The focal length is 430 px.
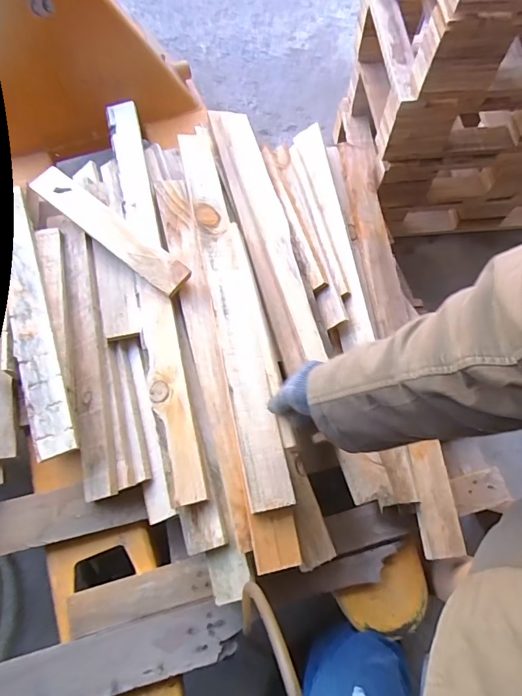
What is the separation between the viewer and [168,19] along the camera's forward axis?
1359 millimetres

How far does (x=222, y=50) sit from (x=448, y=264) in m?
0.930

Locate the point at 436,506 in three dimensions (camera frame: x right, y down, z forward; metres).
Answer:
(0.267, 0.241, 0.656)

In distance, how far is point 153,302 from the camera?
72.9 centimetres

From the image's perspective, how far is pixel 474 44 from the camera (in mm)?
643

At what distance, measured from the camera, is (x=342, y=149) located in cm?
90.5

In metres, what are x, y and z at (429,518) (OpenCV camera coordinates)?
(0.253, 0.256, 0.646)

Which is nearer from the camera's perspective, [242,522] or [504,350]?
[504,350]

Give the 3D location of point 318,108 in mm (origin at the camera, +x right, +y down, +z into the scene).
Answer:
(165, -682, 1228)

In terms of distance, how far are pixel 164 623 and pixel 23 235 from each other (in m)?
0.689

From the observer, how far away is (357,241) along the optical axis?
82.9 cm

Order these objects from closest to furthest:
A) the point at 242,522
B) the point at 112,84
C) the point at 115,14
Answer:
the point at 242,522 < the point at 115,14 < the point at 112,84

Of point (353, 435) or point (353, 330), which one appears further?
point (353, 330)

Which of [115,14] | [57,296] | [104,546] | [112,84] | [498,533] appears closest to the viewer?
[498,533]

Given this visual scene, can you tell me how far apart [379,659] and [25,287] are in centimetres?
78.4

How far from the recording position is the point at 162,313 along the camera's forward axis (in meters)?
0.716

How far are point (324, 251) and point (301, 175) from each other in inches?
7.13

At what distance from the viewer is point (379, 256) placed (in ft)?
2.696

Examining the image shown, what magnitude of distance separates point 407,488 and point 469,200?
697 mm

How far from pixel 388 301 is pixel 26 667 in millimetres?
797

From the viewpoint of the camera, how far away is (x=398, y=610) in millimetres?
645

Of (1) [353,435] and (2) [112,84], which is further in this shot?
(2) [112,84]

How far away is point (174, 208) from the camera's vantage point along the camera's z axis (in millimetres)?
814
